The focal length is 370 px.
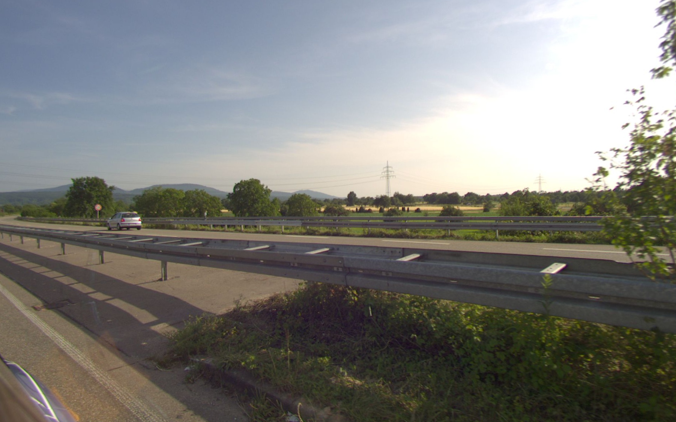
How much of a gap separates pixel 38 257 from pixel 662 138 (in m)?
17.0

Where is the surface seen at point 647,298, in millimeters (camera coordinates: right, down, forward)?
(1895, 522, 2299)

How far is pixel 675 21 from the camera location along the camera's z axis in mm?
1929

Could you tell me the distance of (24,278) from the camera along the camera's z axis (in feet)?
30.5

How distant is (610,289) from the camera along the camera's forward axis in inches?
92.5

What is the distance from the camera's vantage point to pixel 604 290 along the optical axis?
237 cm

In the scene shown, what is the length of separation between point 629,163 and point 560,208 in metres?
18.9

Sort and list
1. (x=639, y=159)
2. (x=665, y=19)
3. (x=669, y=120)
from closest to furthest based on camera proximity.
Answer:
(x=665, y=19) → (x=669, y=120) → (x=639, y=159)

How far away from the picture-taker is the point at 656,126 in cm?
221

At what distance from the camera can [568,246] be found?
41.6 feet

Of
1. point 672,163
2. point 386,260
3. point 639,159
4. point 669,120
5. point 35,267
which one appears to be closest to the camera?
point 669,120

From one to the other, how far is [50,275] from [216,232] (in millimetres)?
18241

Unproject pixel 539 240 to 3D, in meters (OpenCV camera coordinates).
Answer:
(8.06, 1.15, 14.99)

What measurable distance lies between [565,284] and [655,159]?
0.97 m

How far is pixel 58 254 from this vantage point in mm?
13735

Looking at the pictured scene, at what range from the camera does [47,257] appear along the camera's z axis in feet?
42.7

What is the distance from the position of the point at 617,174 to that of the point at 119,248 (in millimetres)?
8654

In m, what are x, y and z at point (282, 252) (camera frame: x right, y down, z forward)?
(-1.71, 1.25, 11.54)

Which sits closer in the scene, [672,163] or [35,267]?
[672,163]

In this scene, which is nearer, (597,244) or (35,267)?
(35,267)

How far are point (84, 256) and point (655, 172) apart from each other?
14539mm

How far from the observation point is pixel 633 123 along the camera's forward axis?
2.42 m

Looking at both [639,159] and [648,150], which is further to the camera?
[639,159]
